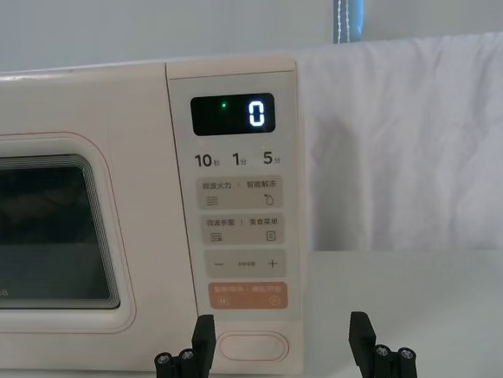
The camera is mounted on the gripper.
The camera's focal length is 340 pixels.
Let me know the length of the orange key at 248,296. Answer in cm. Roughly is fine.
6 centimeters

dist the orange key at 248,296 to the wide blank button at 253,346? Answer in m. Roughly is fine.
0.05 meters

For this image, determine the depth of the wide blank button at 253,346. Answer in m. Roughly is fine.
0.27 meters

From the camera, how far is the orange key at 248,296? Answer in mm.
255 millimeters

